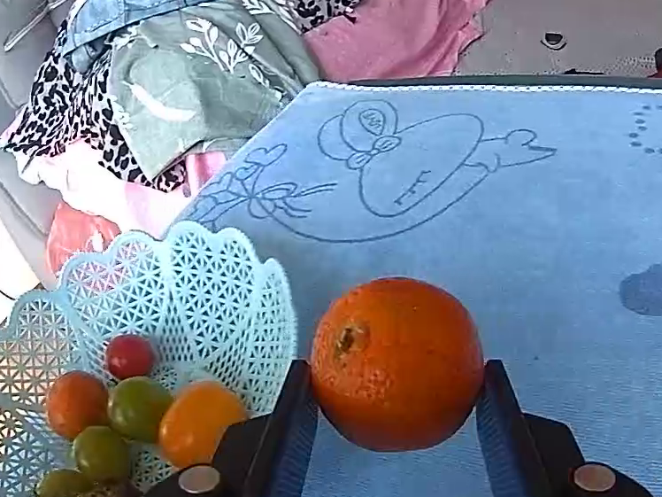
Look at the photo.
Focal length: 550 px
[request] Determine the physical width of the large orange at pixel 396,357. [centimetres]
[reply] 3.5 centimetres.
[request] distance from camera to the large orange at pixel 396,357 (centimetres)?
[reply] 10.1 centimetres.
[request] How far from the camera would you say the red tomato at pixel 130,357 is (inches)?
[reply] 10.5 inches.
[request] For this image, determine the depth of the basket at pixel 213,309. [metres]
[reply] 0.285 metres.
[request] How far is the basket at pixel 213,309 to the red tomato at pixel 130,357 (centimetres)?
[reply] 5.5 centimetres.
